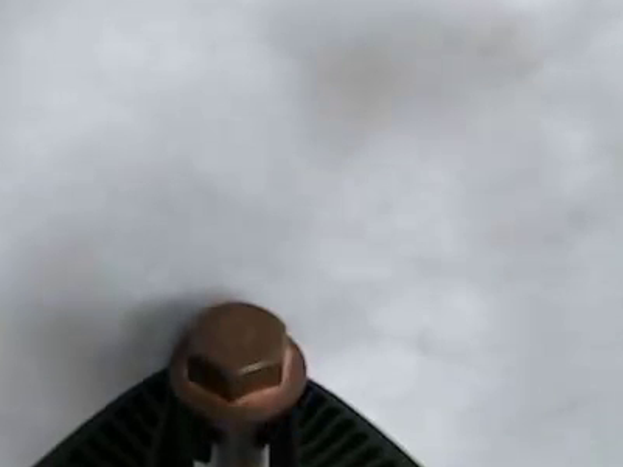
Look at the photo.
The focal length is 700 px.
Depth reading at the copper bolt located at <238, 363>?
around 0.109 meters
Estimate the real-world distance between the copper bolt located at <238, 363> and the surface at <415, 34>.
around 0.055 meters
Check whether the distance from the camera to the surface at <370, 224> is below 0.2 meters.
yes
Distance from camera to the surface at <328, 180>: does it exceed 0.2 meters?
no
